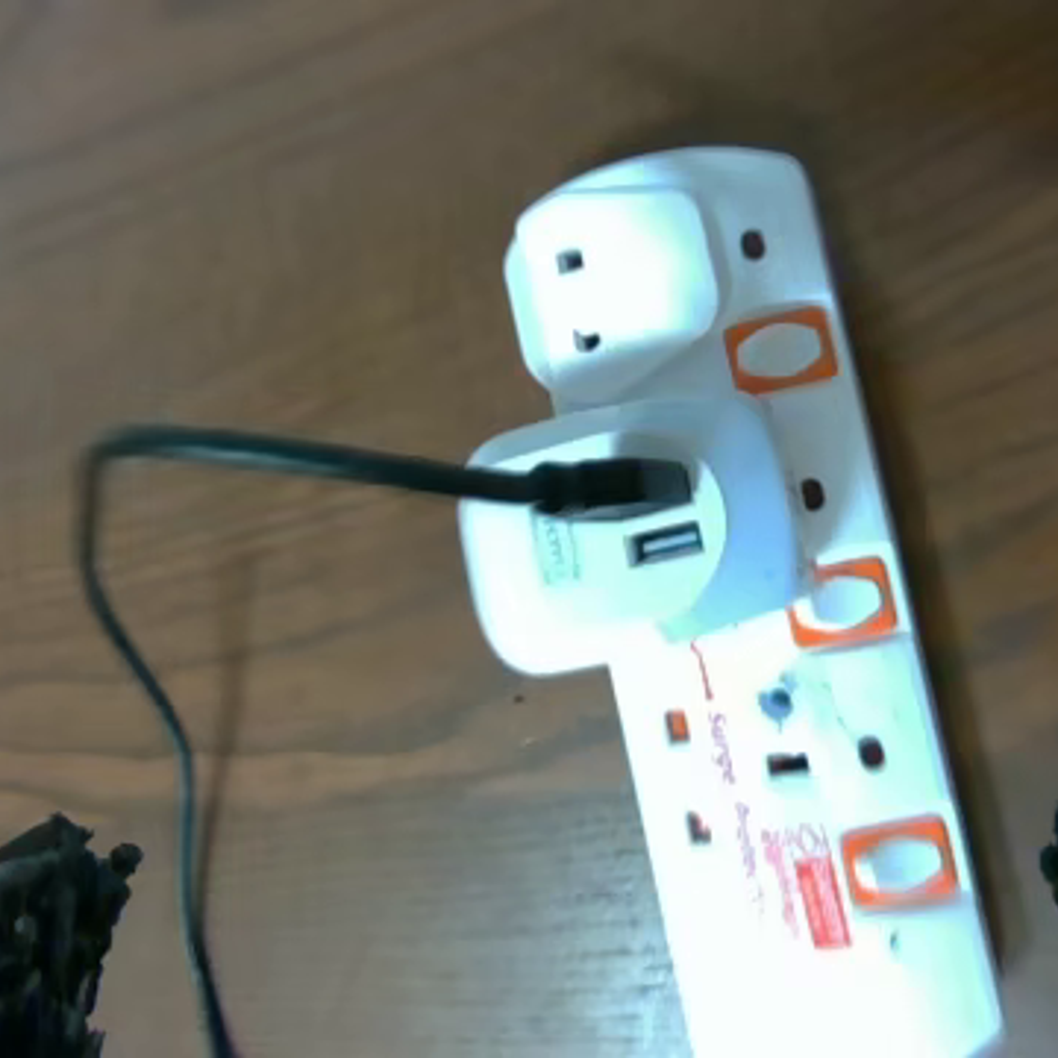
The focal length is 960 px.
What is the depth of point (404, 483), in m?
0.14
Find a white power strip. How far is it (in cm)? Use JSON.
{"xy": [800, 818], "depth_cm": 19.8}
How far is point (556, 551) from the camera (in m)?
0.19
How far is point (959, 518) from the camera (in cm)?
21.0
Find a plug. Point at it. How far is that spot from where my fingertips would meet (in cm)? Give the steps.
Where the fingertips would meet: pixel (538, 875), depth: about 9.5 cm
Plug: pixel (592, 586), depth: about 18.3 cm
Ahead = object depth - fingertip depth = 18.3 - 9.5 = 8.8 cm
Right of the fingertips: about 1.0 cm
Down from the fingertips: about -2.3 cm
Total distance = sqrt(ahead^2 + right^2 + down^2) = sqrt(8.8^2 + 1.0^2 + (-2.3)^2) = 9.2 cm
